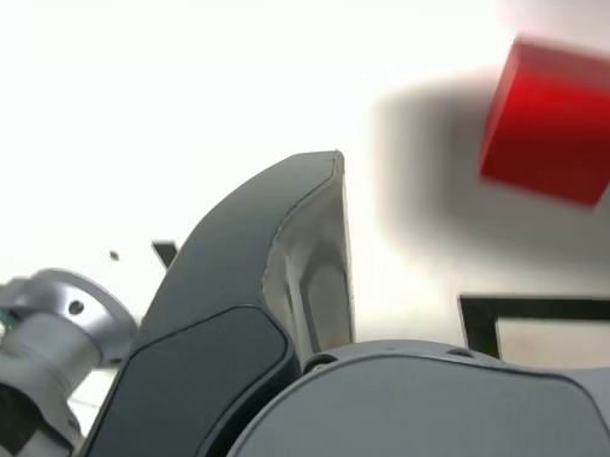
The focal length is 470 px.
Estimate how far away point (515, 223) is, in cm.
21.5
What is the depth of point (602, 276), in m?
0.217
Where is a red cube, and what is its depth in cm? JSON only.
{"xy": [567, 113], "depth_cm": 14.2}
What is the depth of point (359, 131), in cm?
21.3
